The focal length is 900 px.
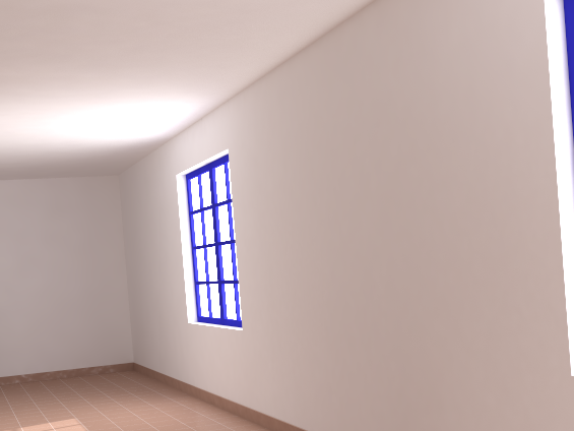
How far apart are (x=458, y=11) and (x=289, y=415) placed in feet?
10.6

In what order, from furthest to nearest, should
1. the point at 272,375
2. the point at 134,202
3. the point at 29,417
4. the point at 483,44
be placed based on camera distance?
the point at 134,202 → the point at 29,417 → the point at 272,375 → the point at 483,44

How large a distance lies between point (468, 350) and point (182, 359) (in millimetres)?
5379

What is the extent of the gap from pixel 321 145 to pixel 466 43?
1633 mm

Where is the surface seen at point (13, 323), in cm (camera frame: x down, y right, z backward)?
(133, -336, -1093)

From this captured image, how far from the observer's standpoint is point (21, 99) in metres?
6.33

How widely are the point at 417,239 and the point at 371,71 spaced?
3.13ft

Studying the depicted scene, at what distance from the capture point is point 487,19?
12.3ft

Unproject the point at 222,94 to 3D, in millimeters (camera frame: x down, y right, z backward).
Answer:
(-896, -476, -6760)

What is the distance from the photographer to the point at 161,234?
949 centimetres

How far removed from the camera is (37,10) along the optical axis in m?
4.34

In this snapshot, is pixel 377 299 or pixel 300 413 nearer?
pixel 377 299

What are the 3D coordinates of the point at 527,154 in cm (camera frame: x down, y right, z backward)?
(-23, 93, -353)

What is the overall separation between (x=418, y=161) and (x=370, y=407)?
1.46 meters

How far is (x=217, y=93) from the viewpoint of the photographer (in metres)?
6.71

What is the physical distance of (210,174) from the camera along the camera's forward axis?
795 cm

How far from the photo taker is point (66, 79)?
585 cm

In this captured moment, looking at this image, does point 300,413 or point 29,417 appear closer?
point 300,413

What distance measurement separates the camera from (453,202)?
13.3 feet

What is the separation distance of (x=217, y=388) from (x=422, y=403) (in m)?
3.69

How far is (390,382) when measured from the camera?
4.70 metres

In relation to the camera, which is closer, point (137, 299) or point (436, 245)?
point (436, 245)

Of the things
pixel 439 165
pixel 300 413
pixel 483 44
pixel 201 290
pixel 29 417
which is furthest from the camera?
pixel 201 290
